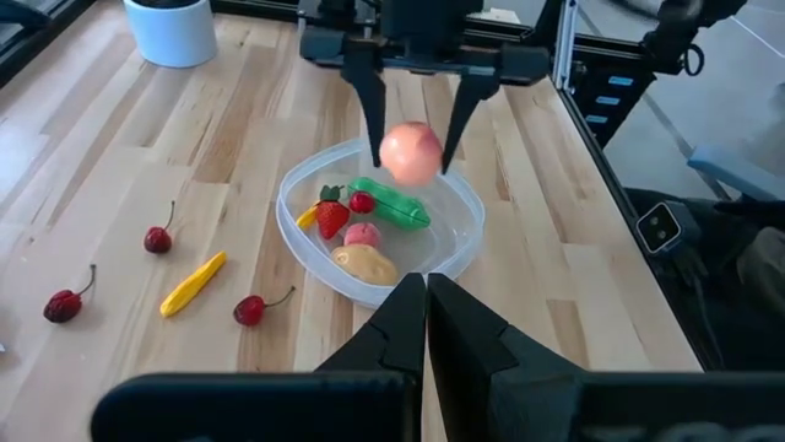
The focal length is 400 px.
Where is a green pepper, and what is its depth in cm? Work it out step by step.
Pixel: (391, 205)
Opposite edges: (348, 184), (429, 223)
Apparent size = √((429 - 348)² + (223 - 184)²) = 90 px
Actual size ≈ 8.8 cm
Distance = focal length · actual size / apparent size = 400 · 8.8 / 90 = 39.1 cm
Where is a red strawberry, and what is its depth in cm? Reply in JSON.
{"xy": [331, 220], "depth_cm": 36.4}
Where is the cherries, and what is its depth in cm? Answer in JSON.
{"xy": [156, 240], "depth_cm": 34.0}
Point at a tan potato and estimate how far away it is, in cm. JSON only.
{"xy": [366, 260], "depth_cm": 32.9}
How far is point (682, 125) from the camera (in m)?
2.311
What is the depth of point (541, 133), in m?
0.554
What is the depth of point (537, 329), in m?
0.358
